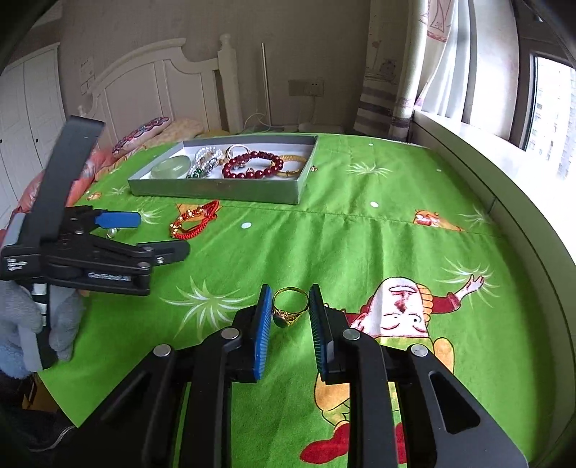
Query: Say whether the surface at 214,153 sits closer to the lens than the surface at 139,224 does.
Result: Nope.
Query: Compute the depth of the surface at 166,76 in camera coordinates.
Result: Approximately 34.4 in.
Query: Along the viewing direction, how far away is the surface at 345,167?
Result: Approximately 12.5 in.
